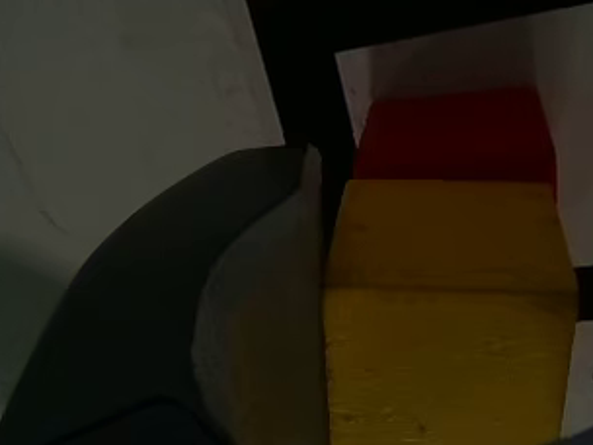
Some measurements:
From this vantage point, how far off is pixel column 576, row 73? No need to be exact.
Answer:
Roughly 18 cm.
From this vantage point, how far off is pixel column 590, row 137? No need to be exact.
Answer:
Roughly 18 cm.
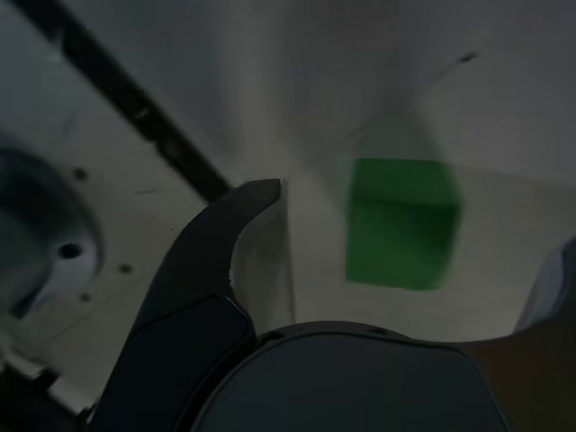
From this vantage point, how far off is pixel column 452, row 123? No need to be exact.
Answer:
Roughly 14 cm.
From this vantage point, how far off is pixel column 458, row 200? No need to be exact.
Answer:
Roughly 16 cm.
